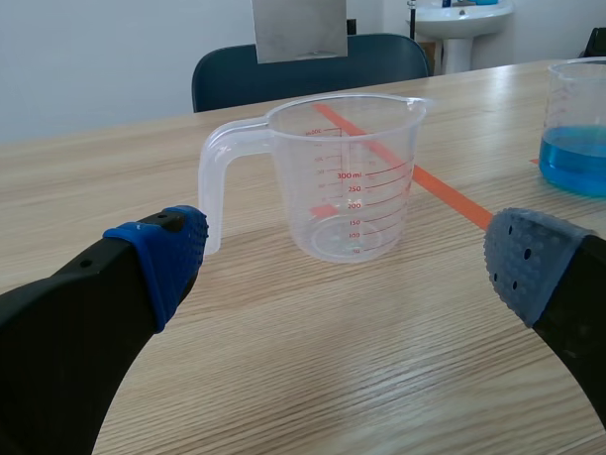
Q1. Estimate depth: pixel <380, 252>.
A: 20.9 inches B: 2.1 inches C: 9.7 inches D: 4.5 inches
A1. C

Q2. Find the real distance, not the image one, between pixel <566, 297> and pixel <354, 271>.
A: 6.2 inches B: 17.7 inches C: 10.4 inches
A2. A

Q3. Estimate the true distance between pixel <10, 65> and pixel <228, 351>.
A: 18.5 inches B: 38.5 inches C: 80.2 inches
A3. B

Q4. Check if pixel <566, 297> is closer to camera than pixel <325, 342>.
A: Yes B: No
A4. A

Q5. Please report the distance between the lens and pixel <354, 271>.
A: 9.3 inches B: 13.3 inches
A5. A

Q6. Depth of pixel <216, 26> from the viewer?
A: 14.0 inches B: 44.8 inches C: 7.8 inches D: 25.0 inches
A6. B

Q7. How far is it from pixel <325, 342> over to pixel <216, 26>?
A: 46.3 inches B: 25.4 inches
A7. A

